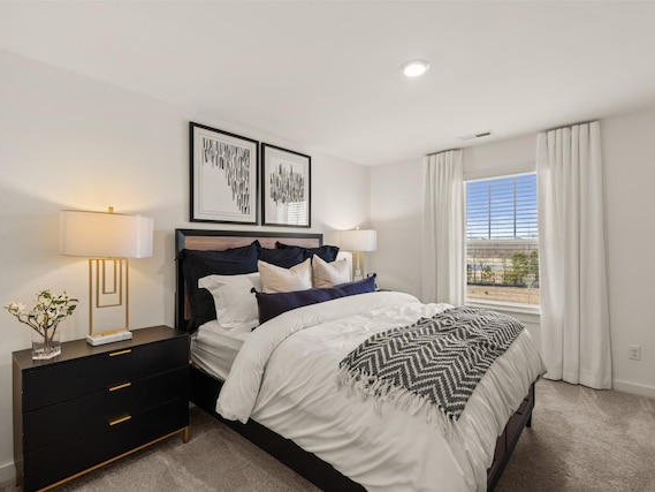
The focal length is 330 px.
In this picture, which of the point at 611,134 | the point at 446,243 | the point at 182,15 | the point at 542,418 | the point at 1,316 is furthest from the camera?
the point at 446,243

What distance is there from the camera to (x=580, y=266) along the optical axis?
119 inches

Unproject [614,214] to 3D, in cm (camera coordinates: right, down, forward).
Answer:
(263, -28, 293)

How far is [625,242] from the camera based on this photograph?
2879mm

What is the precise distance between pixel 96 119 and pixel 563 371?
4467 mm

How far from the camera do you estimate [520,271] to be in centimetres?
362

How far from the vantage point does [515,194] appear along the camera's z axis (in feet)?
11.8

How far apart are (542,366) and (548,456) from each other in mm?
542

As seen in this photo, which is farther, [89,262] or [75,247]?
[89,262]

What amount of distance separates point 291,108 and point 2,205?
78.2 inches

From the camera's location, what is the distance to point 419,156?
4217 millimetres

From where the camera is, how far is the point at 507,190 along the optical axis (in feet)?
12.0

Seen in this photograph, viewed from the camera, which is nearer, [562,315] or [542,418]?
[542,418]

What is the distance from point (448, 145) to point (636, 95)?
1646 millimetres

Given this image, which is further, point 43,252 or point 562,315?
point 562,315

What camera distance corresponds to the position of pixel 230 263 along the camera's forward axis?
2.80m

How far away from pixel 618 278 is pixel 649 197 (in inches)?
29.3

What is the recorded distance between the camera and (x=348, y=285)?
113 inches

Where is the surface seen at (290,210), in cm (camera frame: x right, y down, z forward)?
(-39, -39, 362)

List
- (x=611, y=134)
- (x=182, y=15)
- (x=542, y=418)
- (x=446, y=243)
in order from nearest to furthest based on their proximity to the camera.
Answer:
1. (x=182, y=15)
2. (x=542, y=418)
3. (x=611, y=134)
4. (x=446, y=243)

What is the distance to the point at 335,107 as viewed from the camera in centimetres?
277

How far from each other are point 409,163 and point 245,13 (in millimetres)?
3089

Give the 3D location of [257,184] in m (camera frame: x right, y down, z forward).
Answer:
(-0.68, -0.60, 3.30)
